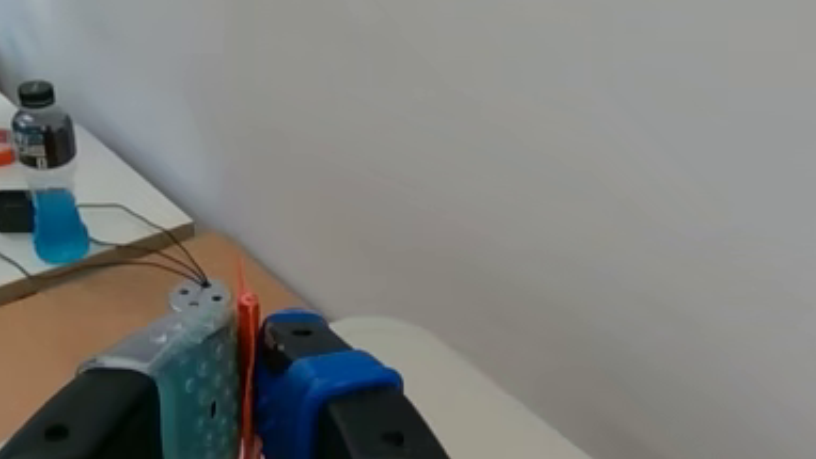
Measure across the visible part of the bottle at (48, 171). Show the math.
Physical size ~ 22.6 cm
Endpoints: (36, 82), (61, 262)
Size in the image = sqrt((61 - 36)**2 + (262 - 82)**2) = 182 px
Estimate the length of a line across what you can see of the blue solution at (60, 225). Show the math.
Physical size ~ 9.4 cm
Endpoints: (59, 188), (62, 263)
Size in the image = sqrt((62 - 59)**2 + (263 - 188)**2) = 75 px
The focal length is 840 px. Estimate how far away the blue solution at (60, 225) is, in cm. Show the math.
Depth = focal length * physical size / size in the image = 840 * 9.4 / 75 = 105.3 cm
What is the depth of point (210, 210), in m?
1.142
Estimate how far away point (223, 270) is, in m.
1.068
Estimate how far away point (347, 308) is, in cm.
96.3
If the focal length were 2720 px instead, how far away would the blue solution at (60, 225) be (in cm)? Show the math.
Depth = focal length * physical size / size in the image = 2720 * 9.4 / 75 = 340.9 cm
